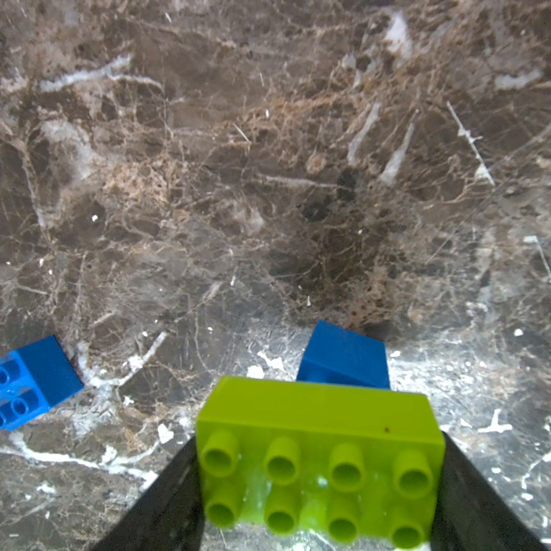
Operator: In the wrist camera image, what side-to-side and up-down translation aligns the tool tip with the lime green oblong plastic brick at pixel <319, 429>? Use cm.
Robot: 0 centimetres to the right, 2 centimetres up
